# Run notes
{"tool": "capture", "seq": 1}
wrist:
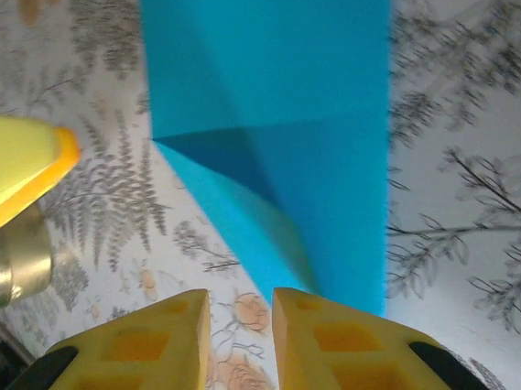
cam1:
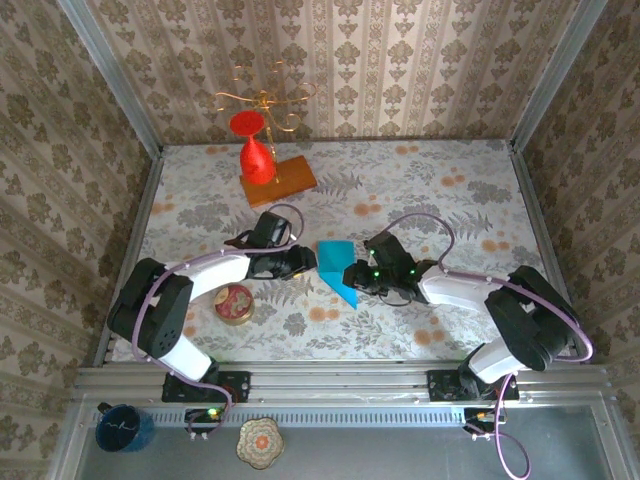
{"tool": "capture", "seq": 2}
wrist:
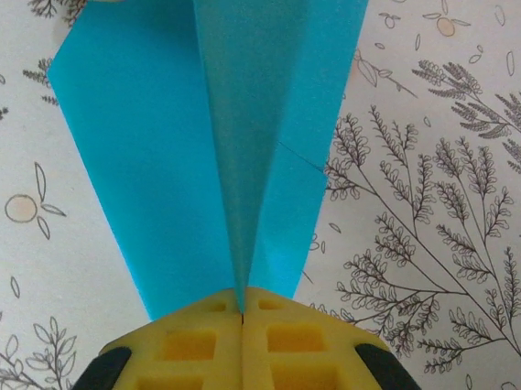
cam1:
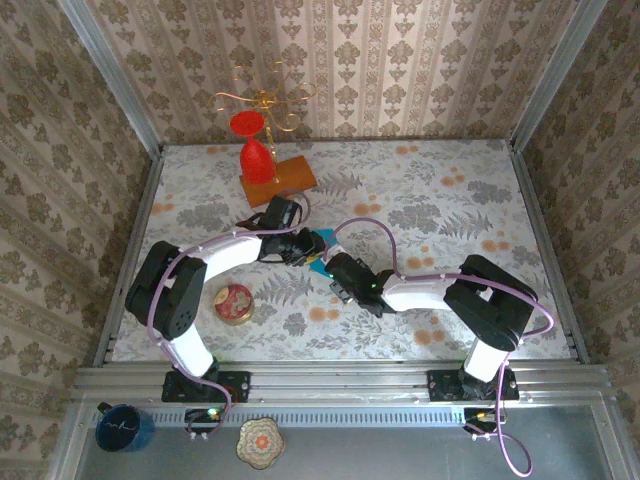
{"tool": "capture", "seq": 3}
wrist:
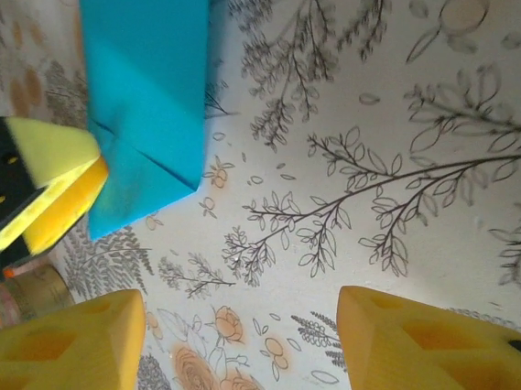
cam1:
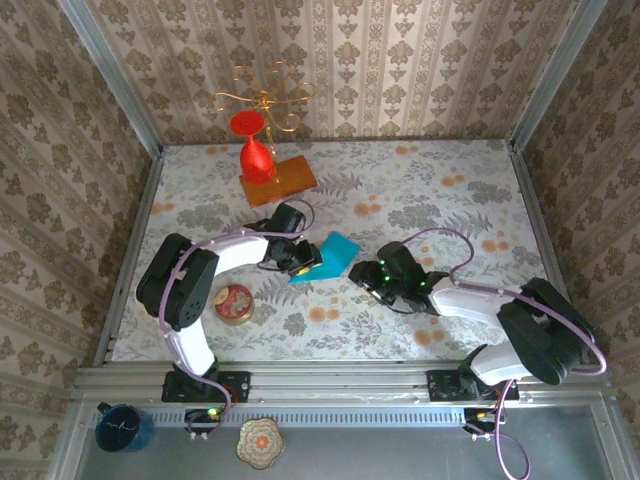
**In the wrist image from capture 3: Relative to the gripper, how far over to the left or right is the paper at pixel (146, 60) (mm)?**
I need to move sideways to line up with the paper at pixel (146, 60), and the move is 39 mm to the left.

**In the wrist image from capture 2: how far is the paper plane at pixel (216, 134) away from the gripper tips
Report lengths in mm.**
From the fingertips, the distance to the paper plane at pixel (216, 134) comes to 52 mm.

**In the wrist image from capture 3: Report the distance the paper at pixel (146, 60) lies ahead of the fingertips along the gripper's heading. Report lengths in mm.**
Only counting the approach direction, the paper at pixel (146, 60) is forward of the fingertip plane by 89 mm.

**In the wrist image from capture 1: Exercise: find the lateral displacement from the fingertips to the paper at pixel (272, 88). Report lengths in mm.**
To line the gripper up with the paper at pixel (272, 88), it needs to move 12 mm to the right.

